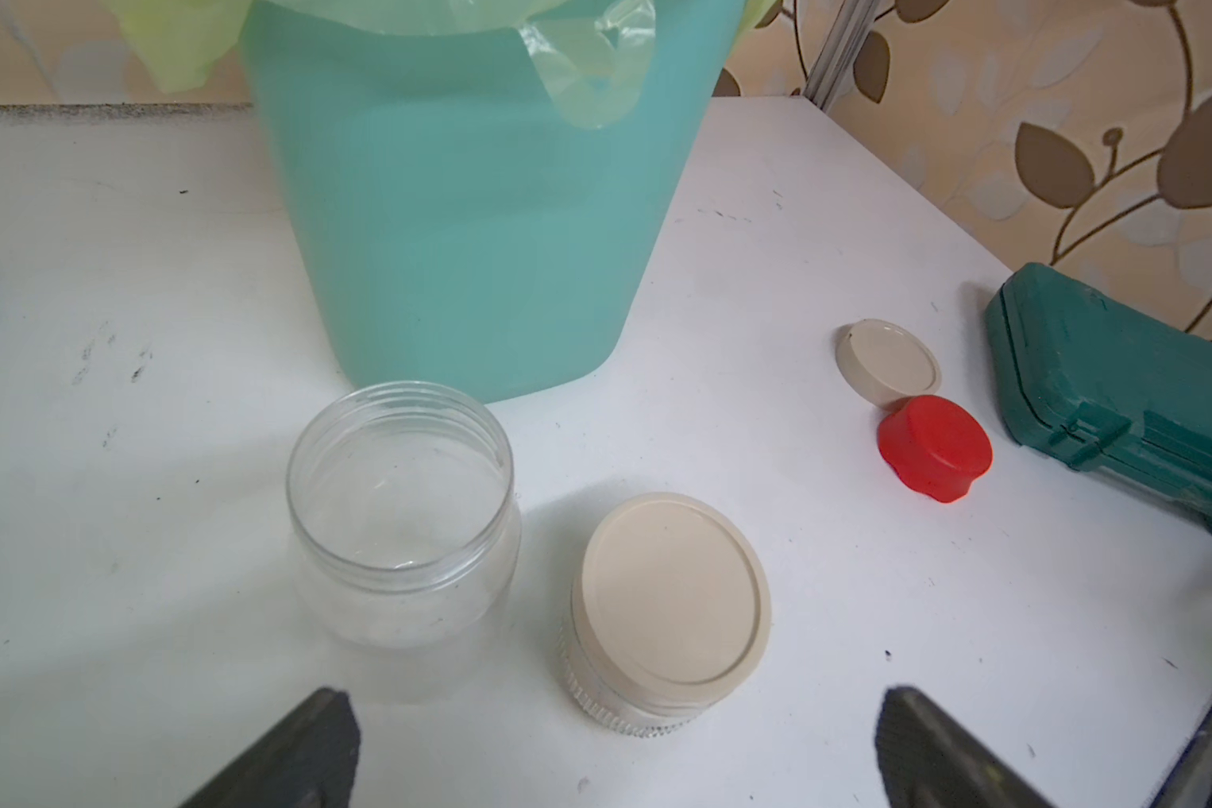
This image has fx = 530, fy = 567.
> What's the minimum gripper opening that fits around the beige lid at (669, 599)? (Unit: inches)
About 3.2 inches
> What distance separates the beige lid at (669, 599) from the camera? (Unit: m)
About 0.209 meters
